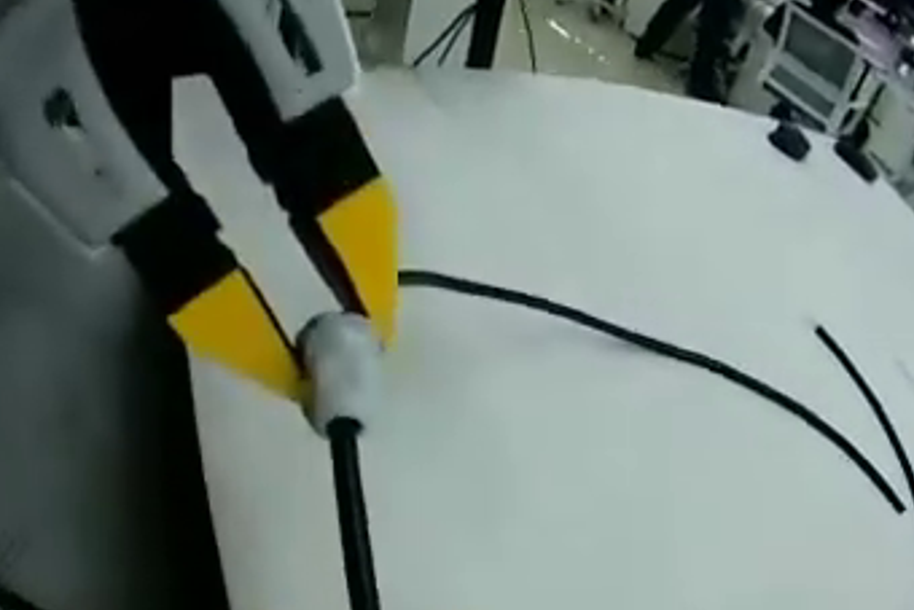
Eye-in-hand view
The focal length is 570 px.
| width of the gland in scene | 1.8 centimetres |
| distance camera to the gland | 13.3 centimetres |
